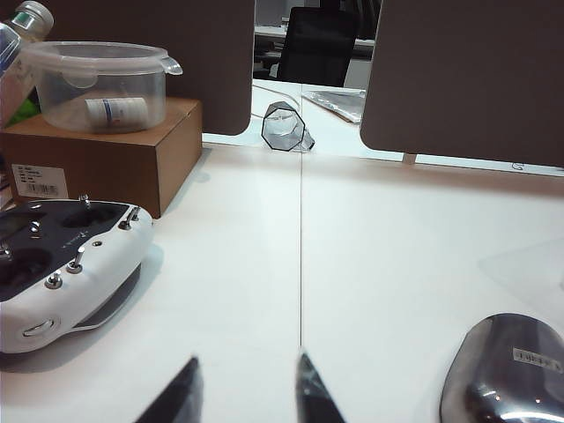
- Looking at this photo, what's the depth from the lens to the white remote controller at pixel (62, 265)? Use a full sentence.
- The white remote controller at pixel (62, 265) lies at roughly 29.5 centimeters from the camera.
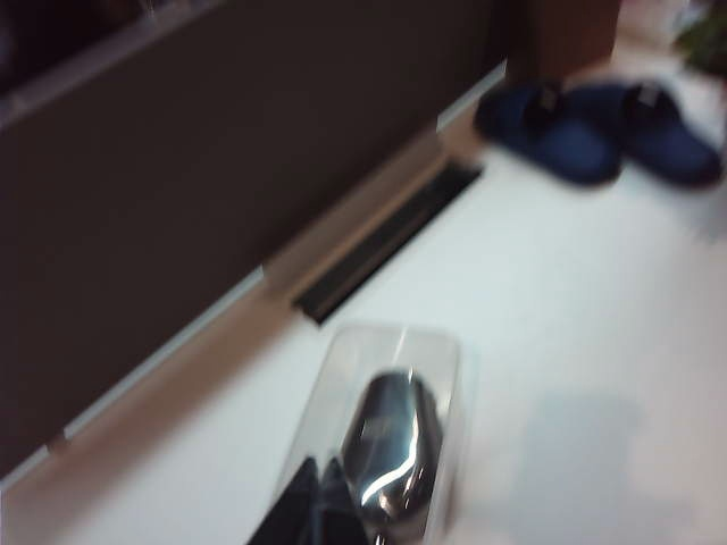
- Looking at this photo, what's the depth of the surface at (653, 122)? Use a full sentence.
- The surface at (653, 122) lies at roughly 75.0 centimeters from the camera.
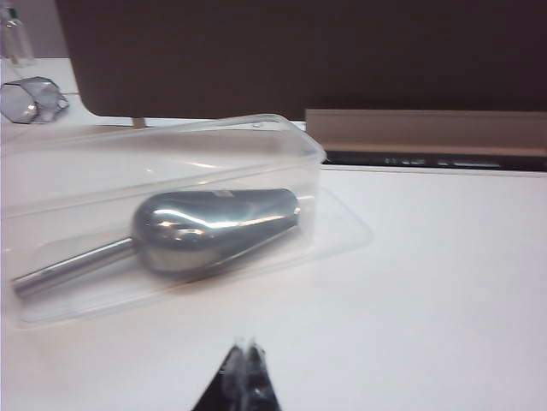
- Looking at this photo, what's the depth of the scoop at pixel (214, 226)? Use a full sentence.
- The scoop at pixel (214, 226) lies at roughly 35.4 centimeters from the camera.
